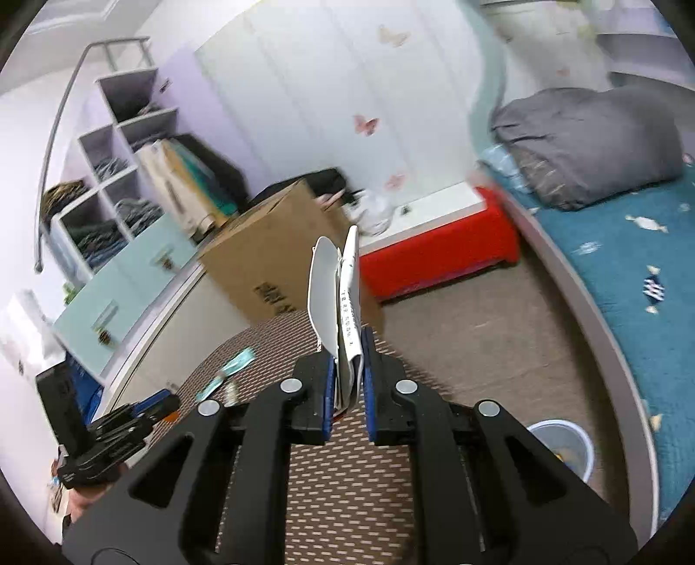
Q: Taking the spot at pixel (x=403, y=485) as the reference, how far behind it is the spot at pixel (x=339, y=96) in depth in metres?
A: The spot at pixel (x=339, y=96) sits 0.980 meters further back.
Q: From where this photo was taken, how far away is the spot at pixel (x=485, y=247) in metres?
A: The camera is 1.143 meters from the spot at pixel (x=485, y=247).
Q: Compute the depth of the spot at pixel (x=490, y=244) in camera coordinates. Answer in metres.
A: Depth: 1.129 meters.
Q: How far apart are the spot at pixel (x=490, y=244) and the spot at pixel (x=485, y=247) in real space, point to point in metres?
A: My estimate is 0.028 meters.
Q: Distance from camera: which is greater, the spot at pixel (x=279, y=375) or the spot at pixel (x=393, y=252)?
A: I think the spot at pixel (x=393, y=252).
